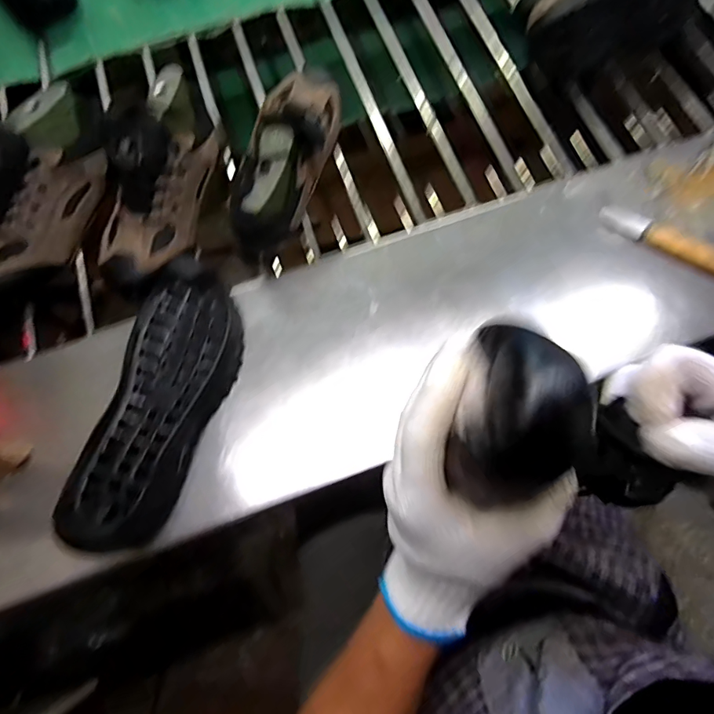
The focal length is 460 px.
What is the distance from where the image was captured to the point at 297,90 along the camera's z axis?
552mm

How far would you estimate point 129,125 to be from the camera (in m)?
0.477

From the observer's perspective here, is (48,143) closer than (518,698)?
No

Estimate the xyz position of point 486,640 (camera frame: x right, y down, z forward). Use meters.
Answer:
(0.109, 0.237, 0.379)

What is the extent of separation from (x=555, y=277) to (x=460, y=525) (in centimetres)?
35.3

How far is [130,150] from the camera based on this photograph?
47.7cm

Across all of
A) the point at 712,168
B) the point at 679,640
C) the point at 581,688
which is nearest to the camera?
the point at 581,688

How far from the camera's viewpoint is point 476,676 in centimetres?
34.4

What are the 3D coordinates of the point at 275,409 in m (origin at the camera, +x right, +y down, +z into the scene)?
(-0.084, 0.055, 0.477)

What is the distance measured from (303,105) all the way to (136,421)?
406 mm

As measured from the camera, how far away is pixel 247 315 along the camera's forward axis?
50.5cm

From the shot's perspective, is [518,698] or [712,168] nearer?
[518,698]

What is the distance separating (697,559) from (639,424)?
1.083 metres

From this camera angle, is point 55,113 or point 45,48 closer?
point 55,113

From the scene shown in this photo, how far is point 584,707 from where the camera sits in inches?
10.82

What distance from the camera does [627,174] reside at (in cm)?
53.2

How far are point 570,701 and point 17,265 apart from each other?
63.2cm

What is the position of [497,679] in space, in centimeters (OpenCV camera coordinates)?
(10.1, 23.3, 32.8)

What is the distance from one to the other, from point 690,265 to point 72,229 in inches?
28.20

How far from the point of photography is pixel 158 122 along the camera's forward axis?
0.485 meters

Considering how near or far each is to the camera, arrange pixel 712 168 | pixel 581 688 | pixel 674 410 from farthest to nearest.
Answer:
pixel 712 168 > pixel 581 688 > pixel 674 410

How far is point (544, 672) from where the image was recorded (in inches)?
11.98

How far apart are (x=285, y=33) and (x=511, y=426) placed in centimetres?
73.4
